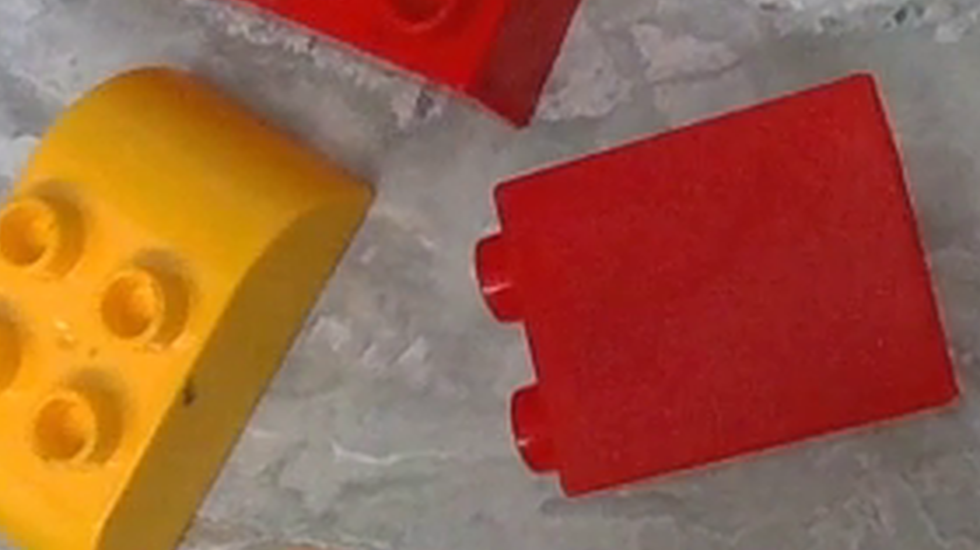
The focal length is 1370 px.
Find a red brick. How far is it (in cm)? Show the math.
Location: (708, 285)
Edge pixels: (525, 335), (919, 236)
Size in pixels = sqrt((919 - 525)**2 + (335 - 236)**2) = 406 px
Actual size ~ 3.8 cm
Depth = focal length * actual size / size in pixels = 1370 * 3.8 / 406 = 12.8 cm
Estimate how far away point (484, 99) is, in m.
0.151
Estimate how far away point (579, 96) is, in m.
0.164
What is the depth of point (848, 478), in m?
0.157
